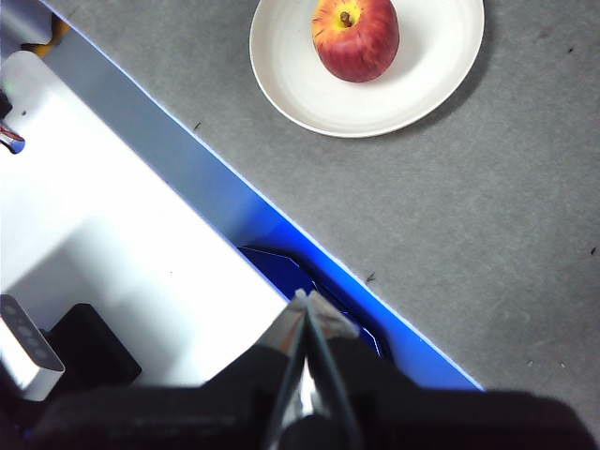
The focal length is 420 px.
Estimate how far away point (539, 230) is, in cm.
32.1
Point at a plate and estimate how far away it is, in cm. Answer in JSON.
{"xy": [441, 30], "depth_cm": 36.7}
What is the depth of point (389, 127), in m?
0.347
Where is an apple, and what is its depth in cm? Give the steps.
Location: (354, 32)
Edge pixels: (313, 41), (398, 41)
Size in pixels = 398 - 313 = 85 px
Real size ≈ 6.7 cm
Distance from the camera = focal length · real size / size in pixels = 420 · 6.7 / 85 = 33.1 cm
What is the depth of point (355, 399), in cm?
7.2
